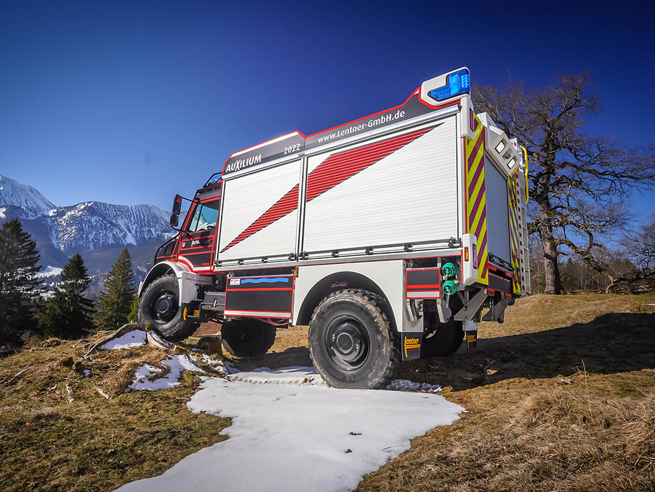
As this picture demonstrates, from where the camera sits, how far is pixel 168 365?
5.69m

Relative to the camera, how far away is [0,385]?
4.88 m

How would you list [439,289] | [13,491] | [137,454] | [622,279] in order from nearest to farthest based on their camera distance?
[13,491] → [137,454] → [439,289] → [622,279]

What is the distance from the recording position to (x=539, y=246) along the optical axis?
17604 millimetres

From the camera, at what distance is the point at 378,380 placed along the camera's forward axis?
15.3 feet

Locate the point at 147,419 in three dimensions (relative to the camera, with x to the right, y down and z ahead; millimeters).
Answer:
(-1893, 1819, 3742)

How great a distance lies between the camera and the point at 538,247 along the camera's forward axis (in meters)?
17.7

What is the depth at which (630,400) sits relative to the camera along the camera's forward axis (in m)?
3.00

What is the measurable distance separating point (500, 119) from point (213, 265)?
15120 millimetres

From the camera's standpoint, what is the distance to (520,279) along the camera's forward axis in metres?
6.35

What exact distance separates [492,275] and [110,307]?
47926mm

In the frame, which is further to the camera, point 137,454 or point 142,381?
point 142,381

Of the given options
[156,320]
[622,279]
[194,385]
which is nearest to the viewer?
[194,385]

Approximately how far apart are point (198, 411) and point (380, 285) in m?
2.71

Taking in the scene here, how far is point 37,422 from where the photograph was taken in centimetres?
349

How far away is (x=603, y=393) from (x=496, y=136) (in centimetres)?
369

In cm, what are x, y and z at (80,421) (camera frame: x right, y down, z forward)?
(-252, 179, 363)

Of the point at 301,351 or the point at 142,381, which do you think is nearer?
the point at 142,381

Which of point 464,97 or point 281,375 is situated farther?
point 281,375

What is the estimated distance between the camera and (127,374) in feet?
16.2

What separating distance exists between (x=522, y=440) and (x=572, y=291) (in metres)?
17.1

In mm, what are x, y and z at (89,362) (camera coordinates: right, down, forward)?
(-3699, 1800, 5524)

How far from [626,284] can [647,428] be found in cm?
1700
